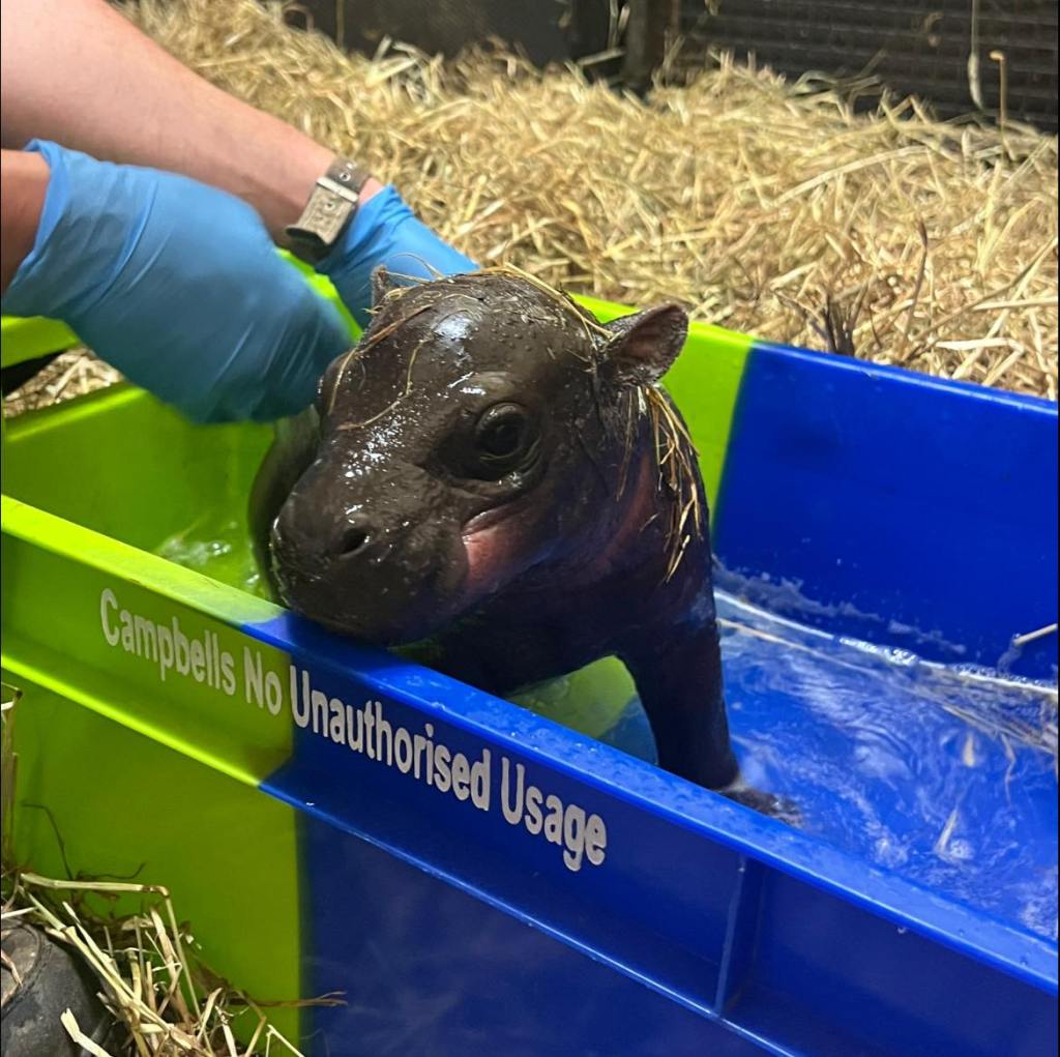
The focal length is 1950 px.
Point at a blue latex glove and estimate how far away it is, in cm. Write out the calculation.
Pixel: (389, 251)
Opposite edges: (319, 271), (438, 237)
Span in the image = √((438 - 319)² + (271 - 237)²) = 124 px
Real span ≈ 7.2 cm
Distance from the camera = focal length · real span / span in the image = 1950 · 7.2 / 124 = 113.2 cm
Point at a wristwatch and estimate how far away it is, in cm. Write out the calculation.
Pixel: (326, 211)
Opposite edges: (301, 258), (355, 163)
Span in the image = √((355 - 301)² + (258 - 163)²) = 109 px
Real span ≈ 6.5 cm
Distance from the camera = focal length · real span / span in the image = 1950 · 6.5 / 109 = 116.3 cm
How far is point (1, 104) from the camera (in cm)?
119.6
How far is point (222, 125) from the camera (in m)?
1.228
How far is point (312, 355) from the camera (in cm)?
109.0
